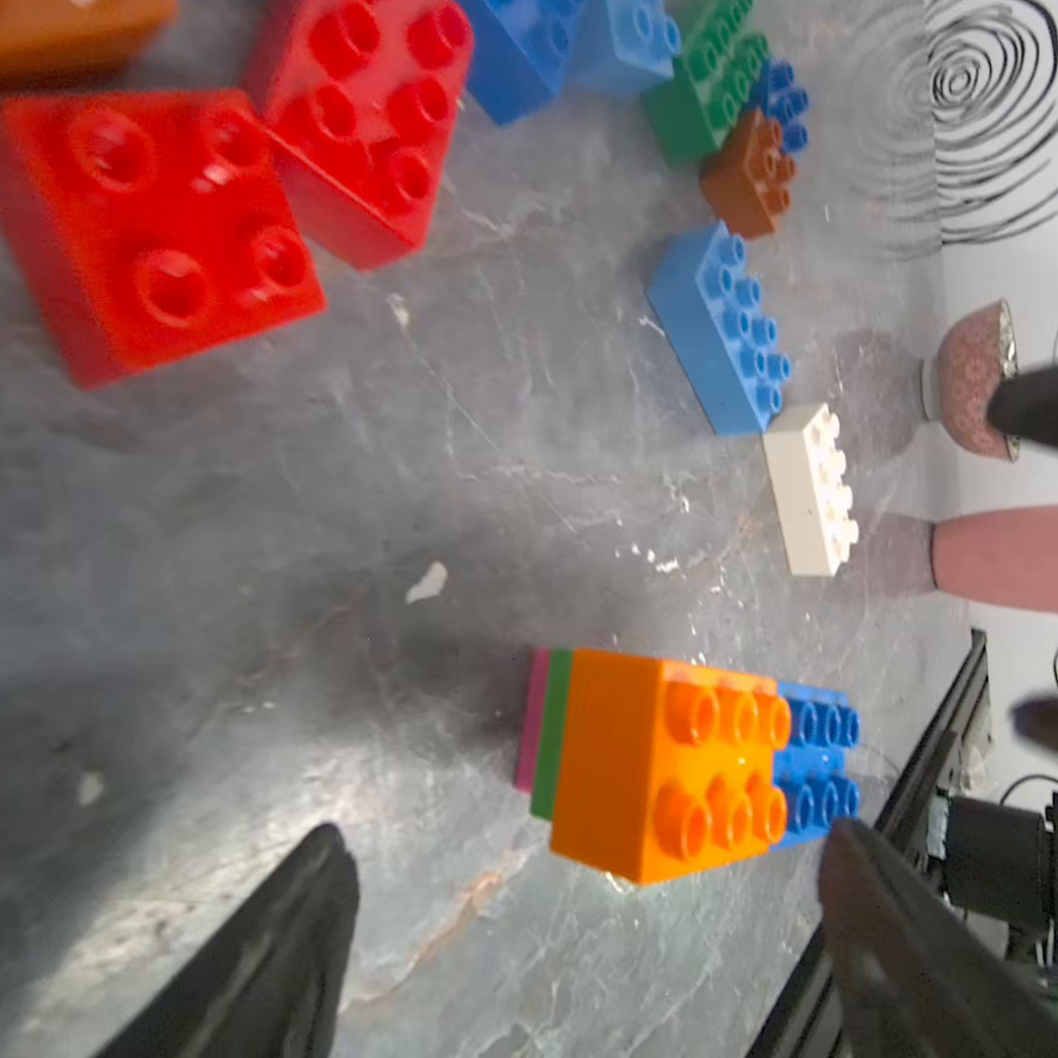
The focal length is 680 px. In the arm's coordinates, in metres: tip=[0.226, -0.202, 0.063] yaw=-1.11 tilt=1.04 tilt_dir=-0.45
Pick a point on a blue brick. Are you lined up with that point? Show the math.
Blue brick: pixel (820, 770)
Going straight down, the gripper lands at: (347, 761)
Gap right in the picture ≈ 0.091 m
Gap up in the picture ≈ -0.015 m
Picture right, in the arm's axes = (cos(yaw), sin(yaw)) = (cos(-1.11), sin(-1.11)) = (0.445, -0.896)
Picture up, in the arm's axes = (-sin(yaw), cos(yaw)) = (0.896, 0.445)
Move = gap right × picture right + gap up × picture up = 0.091 × (0.445, -0.896) + (-0.015) × (0.896, 0.445) = (0.027, -0.088) m
Goal = tip + move = (0.226, -0.202) + (0.027, -0.088) = (0.253, -0.290) m
Distance to move = √(0.027² + (-0.088)²) = 0.092 m
Lined up (within 0.02 m)? 0.092 ≥ 0.02, so no
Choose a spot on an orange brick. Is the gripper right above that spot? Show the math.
Orange brick: pixel (661, 770)
Going straight down, the gripper lands at: (347, 761)
Gap right in the picture ≈ 0.018 m
Gap up in the picture ≈ 0.005 m
Picture right, in the arm's axes = (cos(yaw), sin(yaw)) = (cos(-1.11), sin(-1.11)) = (0.445, -0.896)
Picture up, in the arm's axes = (-sin(yaw), cos(yaw)) = (0.896, 0.445)
Move = gap right × picture right + gap up × picture up = 0.018 × (0.445, -0.896) + 0.005 × (0.896, 0.445) = (0.012, -0.014) m
Goal = tip + move = (0.226, -0.202) + (0.012, -0.014) = (0.238, -0.216) m
Distance to move = √(0.012² + (-0.014)²) = 0.018 m
Lined up (within 0.02 m)? 0.018 < 0.02, so yes
